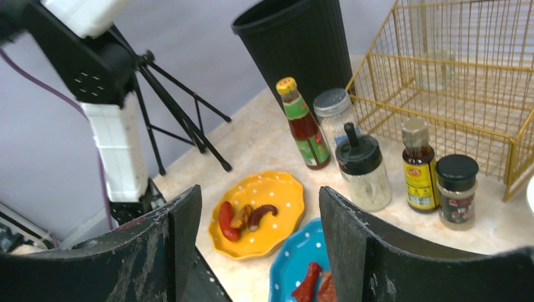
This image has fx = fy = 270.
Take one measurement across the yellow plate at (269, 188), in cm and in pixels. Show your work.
Physical span ≈ 19.0 cm
Edge pixels: (219, 251), (293, 178)
Span in pixels = √((293 - 219)² + (251 - 178)²) = 104 px
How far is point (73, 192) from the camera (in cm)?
74.7
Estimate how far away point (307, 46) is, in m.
0.52
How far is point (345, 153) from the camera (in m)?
0.38
